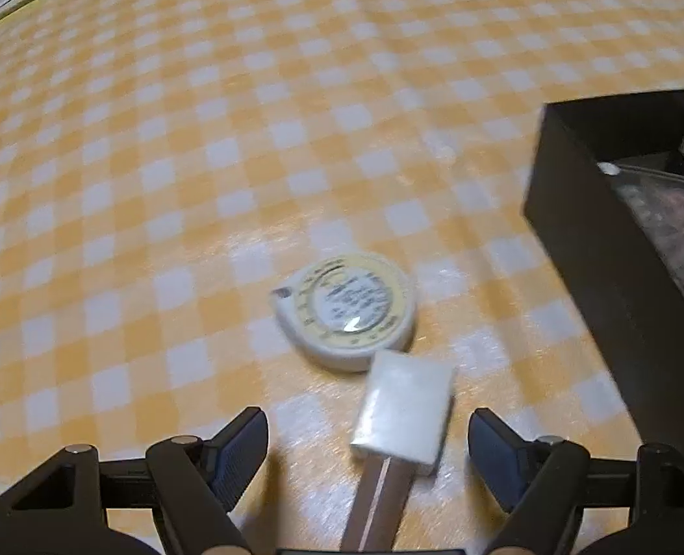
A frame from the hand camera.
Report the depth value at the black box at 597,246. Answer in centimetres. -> 17.3 cm
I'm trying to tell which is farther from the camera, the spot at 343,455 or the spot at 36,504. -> the spot at 343,455
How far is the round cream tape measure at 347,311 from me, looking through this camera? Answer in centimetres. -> 19.3 cm
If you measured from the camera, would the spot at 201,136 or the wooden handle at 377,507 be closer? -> the wooden handle at 377,507
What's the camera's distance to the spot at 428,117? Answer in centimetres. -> 27.1 cm
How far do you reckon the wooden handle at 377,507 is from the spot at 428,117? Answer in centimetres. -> 21.4 cm
